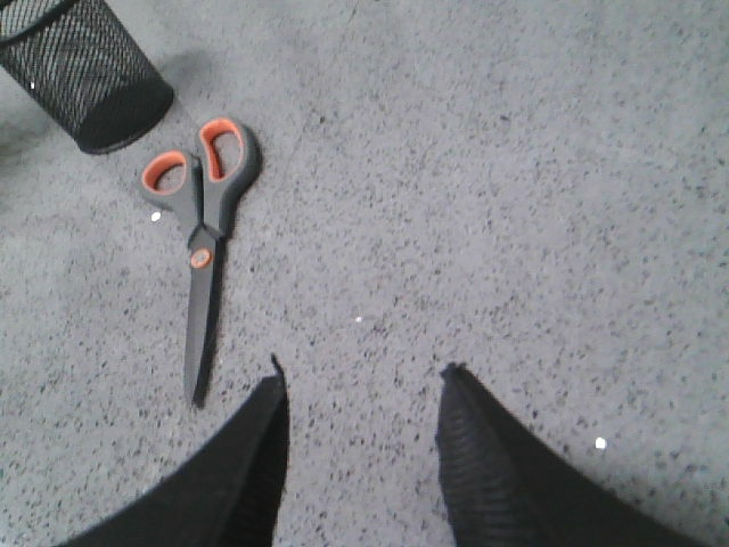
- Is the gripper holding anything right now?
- No, there's nothing between the fingers.
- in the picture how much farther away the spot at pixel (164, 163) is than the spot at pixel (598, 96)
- 8.6 centimetres
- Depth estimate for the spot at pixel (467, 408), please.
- 9.5 centimetres
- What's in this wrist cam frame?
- A pair of scissors and a black mesh container sit on a speckled grey surface, with dark gripper fingers at the bottom edge.
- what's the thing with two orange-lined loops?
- a pair of scissors
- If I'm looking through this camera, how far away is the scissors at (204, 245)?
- 30.3 centimetres
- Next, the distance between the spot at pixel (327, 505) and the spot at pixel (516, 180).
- 16.5 centimetres
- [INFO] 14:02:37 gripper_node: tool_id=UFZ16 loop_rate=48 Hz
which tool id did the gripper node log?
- It logged tool id UFZ16.
